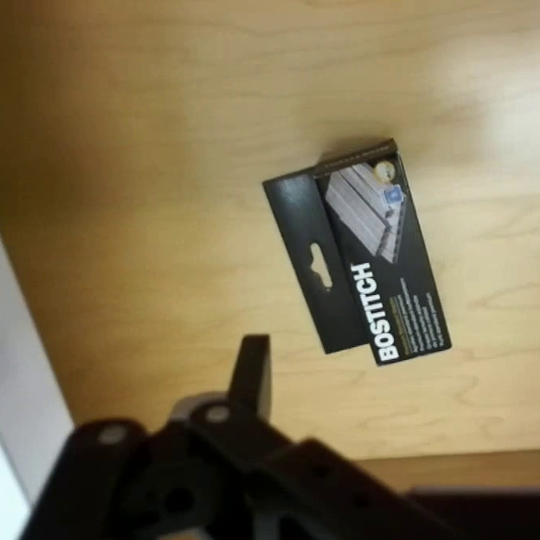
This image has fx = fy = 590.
For grasp planning: is the width of the black box near 360,251 less than 9.1 cm? Format: JSON
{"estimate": true}
hey, quick one: which side does the black box near 360,251 need to scoot toward to be centred horizontally in the picture? Format: JSON
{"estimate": "left"}
